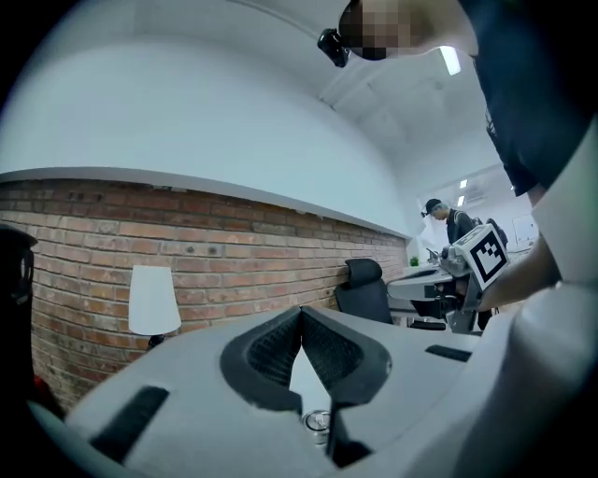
1. Tell me the distance from the viewpoint to the spot at pixel (405, 236).
168.6 cm
2. Which is closer to where the photo was taken from, the spot at pixel (317, 161) or the spot at pixel (271, 133)?
the spot at pixel (271, 133)
3. How far back from the lens is the spot at pixel (392, 184)?
167.8 cm
4. Based on this photo, what's the distance between the spot at pixel (407, 182) and the spot at pixel (284, 206)?
252.3 cm
